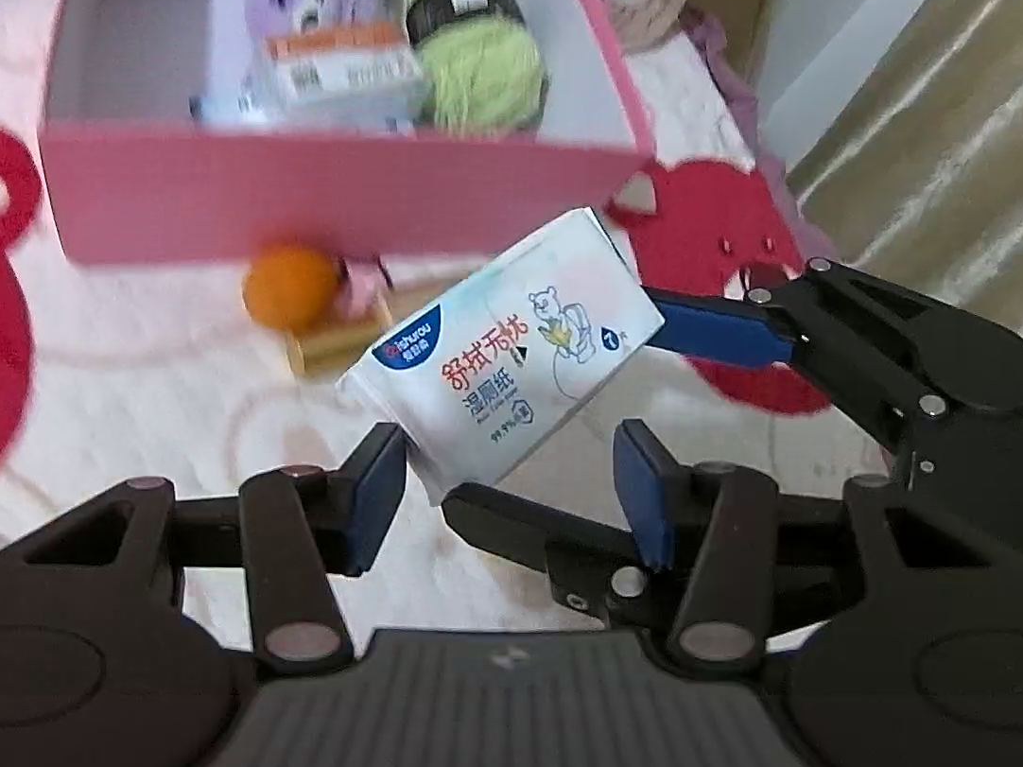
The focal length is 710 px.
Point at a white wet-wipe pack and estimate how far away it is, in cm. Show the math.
Location: (506, 357)
Edge pixels: (456, 285), (564, 422)
Size in pixels = sqrt((564 - 456)^2 + (422 - 285)^2) = 174 px
Physical size: about 4.0 cm
Distance = focal length * physical size / size in pixels = 710 * 4.0 / 174 = 16.3 cm
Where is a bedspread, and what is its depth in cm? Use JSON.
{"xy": [154, 374], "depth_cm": 29.2}
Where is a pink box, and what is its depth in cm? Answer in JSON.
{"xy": [148, 32], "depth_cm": 36.9}
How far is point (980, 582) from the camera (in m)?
0.061
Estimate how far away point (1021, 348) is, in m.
0.167
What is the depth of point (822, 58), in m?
0.953
